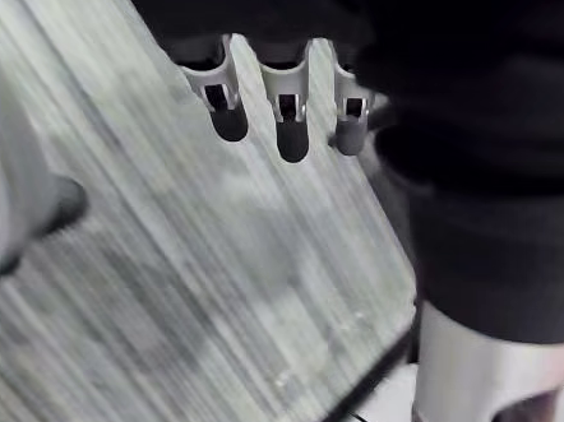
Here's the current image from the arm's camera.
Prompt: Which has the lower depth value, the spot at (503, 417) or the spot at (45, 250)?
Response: The spot at (503, 417).

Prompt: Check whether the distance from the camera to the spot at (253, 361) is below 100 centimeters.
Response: Yes.

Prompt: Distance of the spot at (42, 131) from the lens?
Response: 52.6 centimeters.

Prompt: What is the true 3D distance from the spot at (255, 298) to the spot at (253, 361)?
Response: 10.2 centimeters.

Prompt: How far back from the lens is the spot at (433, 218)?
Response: 7.8 centimeters.

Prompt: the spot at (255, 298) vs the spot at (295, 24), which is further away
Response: The spot at (255, 298).

